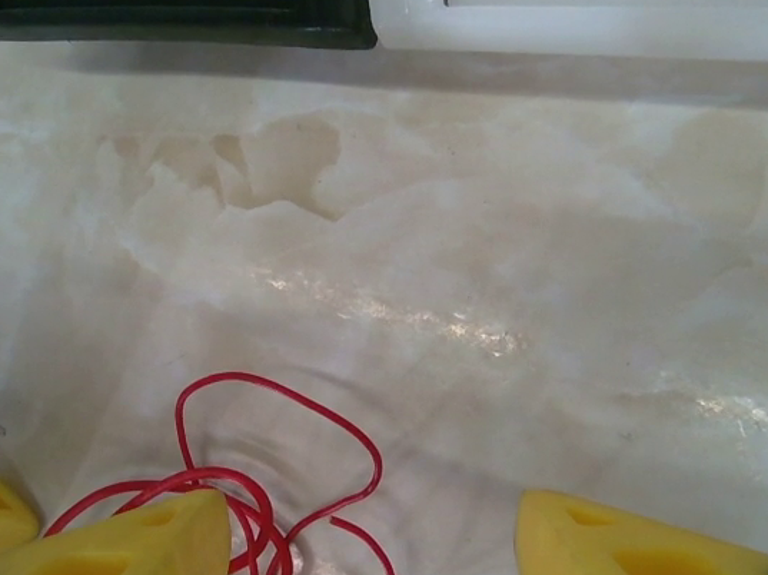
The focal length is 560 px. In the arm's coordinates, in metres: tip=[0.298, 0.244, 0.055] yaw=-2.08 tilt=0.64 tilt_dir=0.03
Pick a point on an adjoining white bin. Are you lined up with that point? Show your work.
Adjoining white bin: pixel (678, 6)
Spot straight below the gripper: (438, 466)
Offset right in the picture ≈ 0.050 m
Offset up in the picture ≈ 0.082 m
Picture right, in the arm's axes = (cos(yaw), sin(yaw)) = (cos(-2.08), sin(-2.08)) = (-0.487, -0.873)
Picture up, in the arm's axes = (-sin(yaw), cos(yaw)) = (0.873, -0.487)
Move = offset right × picture right + offset up × picture up = 0.050 × (-0.487, -0.873) + 0.082 × (0.873, -0.487) = (0.047, -0.084) m
Target = tip + move = (0.298, 0.244) + (0.047, -0.084) = (0.345, 0.160) m
Distance to move = √(0.047² + (-0.084)²) = 0.096 m
Lined up (within 0.02 m)? 0.096 ≥ 0.02, so no
